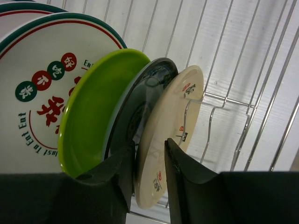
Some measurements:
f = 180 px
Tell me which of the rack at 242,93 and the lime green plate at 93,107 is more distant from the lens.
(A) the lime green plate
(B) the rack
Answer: B
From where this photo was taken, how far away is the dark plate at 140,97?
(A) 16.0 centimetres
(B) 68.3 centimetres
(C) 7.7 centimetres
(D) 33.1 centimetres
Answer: A
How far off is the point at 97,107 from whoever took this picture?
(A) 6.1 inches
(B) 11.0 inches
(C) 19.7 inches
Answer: A
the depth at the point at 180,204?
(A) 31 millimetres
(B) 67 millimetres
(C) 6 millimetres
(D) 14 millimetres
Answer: B
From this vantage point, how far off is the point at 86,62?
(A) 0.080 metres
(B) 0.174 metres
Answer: B
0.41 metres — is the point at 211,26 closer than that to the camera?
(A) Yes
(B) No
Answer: A
